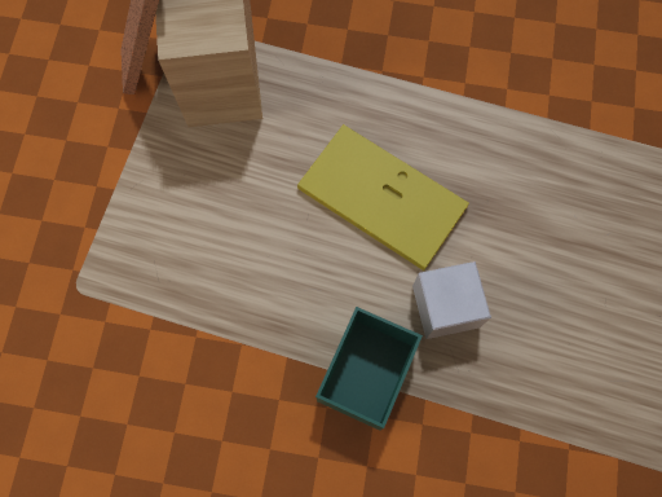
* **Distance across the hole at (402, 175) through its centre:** 8 mm
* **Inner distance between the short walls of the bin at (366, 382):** 67 mm
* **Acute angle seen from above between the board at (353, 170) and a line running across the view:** 35 degrees
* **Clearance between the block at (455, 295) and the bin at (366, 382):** 9 mm
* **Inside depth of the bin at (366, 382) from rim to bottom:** 42 mm
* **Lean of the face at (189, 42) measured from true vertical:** 90 degrees
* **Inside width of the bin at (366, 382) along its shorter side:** 48 mm
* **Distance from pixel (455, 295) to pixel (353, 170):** 140 mm
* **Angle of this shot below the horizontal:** 73 degrees
